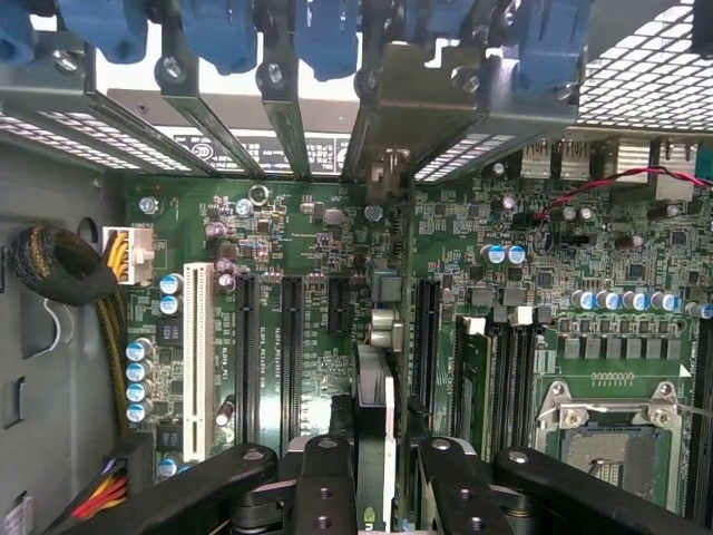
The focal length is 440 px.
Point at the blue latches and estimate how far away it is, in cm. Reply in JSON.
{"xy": [324, 33], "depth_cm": 7.8}
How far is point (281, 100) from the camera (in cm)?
9.1
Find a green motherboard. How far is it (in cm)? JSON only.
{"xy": [324, 239], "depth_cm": 19.9}
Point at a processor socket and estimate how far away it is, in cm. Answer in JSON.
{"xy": [607, 428], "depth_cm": 21.2}
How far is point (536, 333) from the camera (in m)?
0.198
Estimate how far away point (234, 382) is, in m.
0.199
